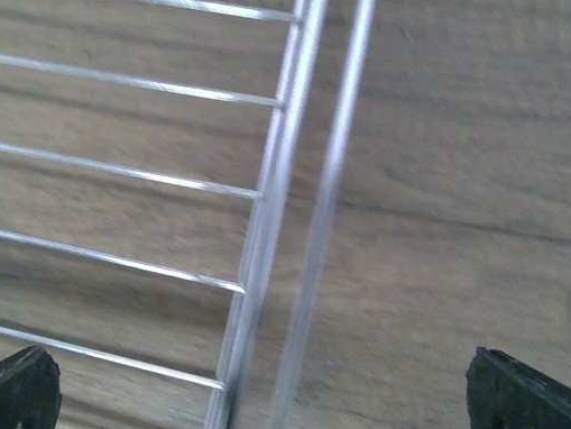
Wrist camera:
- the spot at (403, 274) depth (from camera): 159 mm
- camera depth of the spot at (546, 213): 161 mm
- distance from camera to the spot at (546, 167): 163 mm
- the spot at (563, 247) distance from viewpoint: 159 mm
